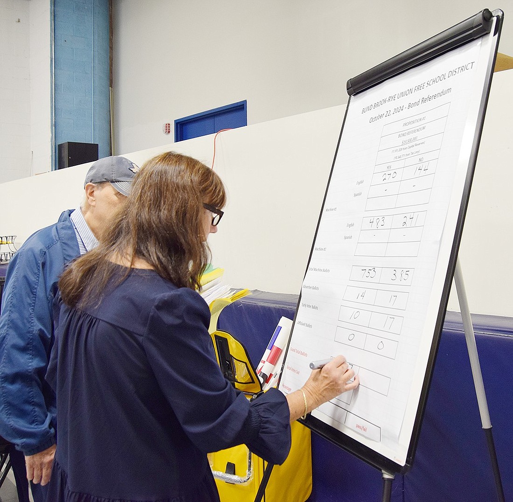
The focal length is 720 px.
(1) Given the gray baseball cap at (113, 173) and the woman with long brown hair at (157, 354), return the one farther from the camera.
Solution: gray baseball cap
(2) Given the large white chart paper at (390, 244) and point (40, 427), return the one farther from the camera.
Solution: point (40, 427)
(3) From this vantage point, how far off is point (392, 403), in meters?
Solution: 1.635
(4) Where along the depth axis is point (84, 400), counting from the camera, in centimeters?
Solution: 162.2
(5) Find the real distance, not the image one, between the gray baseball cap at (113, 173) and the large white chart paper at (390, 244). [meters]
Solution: 0.907
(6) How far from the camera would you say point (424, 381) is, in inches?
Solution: 62.7
